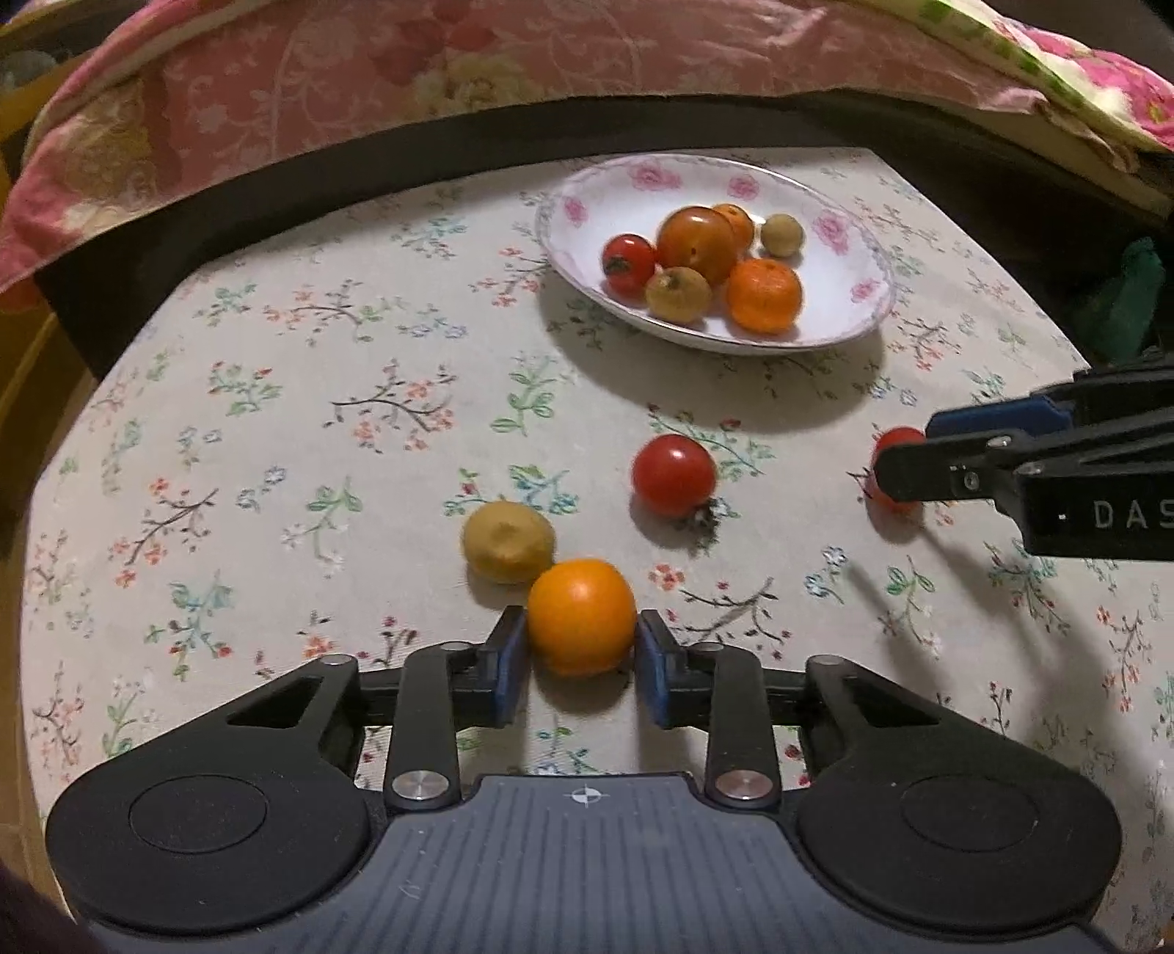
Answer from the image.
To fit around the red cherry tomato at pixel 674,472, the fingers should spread 1 inch.
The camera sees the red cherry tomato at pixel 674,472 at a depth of 7 inches.
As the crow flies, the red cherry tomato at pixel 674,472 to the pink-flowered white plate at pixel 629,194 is 8 inches.
